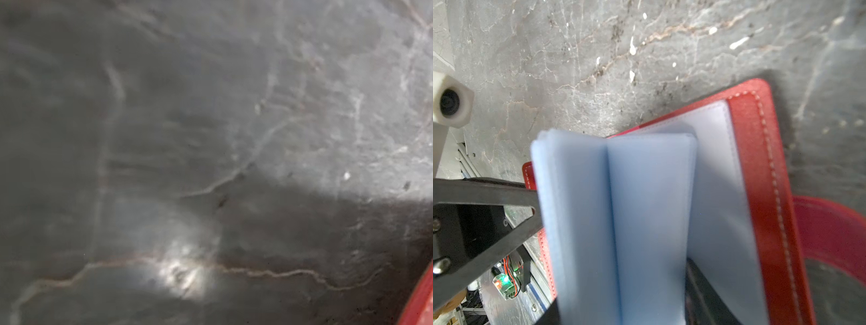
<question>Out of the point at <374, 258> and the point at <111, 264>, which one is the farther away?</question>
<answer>The point at <374, 258></answer>
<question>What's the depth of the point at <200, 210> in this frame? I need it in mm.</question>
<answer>73 millimetres</answer>
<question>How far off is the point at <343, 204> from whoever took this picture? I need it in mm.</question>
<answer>85 millimetres</answer>
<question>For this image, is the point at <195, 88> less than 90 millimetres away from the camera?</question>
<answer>Yes</answer>
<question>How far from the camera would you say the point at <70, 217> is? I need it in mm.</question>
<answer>66 millimetres</answer>
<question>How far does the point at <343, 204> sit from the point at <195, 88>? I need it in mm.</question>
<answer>36 millimetres</answer>
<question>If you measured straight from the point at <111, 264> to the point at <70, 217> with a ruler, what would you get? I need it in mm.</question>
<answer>9 millimetres</answer>
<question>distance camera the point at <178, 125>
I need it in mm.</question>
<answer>68 millimetres</answer>
